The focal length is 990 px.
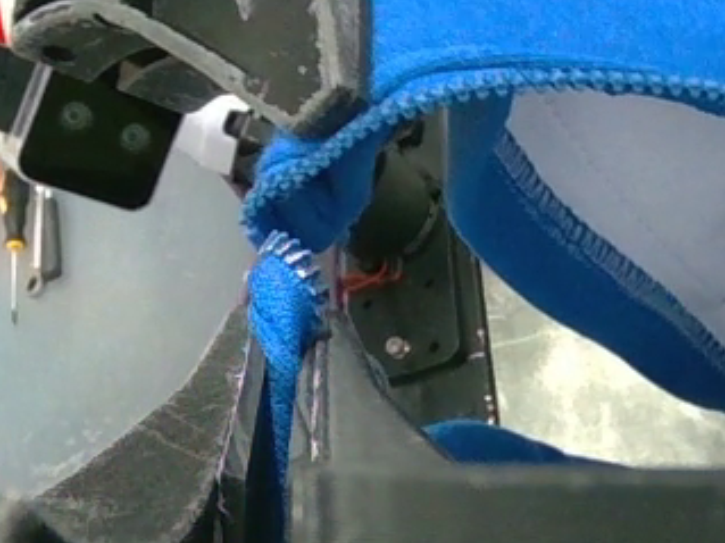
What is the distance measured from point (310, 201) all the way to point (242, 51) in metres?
0.033

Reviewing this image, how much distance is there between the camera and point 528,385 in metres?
0.508

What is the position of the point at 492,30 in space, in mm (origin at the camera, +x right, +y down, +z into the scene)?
(18, -33, 134)

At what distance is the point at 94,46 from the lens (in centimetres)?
21.2

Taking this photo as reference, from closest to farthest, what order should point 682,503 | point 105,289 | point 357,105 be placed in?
1. point 682,503
2. point 357,105
3. point 105,289

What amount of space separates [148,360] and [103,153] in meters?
0.418

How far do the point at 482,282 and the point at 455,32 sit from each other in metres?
0.422

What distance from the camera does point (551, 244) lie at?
0.215 metres

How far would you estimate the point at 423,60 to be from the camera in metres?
0.132

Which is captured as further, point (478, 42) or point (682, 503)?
point (478, 42)

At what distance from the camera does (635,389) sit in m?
0.474

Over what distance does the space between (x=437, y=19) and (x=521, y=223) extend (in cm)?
8.0

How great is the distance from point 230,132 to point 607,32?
1.158ft

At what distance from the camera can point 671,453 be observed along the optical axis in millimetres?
452

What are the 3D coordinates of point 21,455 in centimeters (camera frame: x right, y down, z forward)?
(-24.3, 13.0, 70.5)

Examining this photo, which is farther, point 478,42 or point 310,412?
point 478,42

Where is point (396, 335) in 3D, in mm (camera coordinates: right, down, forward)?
(18, 35, 554)

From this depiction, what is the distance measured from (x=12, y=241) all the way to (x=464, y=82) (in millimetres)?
753

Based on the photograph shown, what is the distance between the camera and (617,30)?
135 millimetres

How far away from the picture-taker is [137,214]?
0.753 metres

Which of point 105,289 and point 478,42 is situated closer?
point 478,42

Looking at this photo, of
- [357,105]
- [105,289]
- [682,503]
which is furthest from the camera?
[105,289]

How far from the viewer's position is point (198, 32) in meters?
0.171
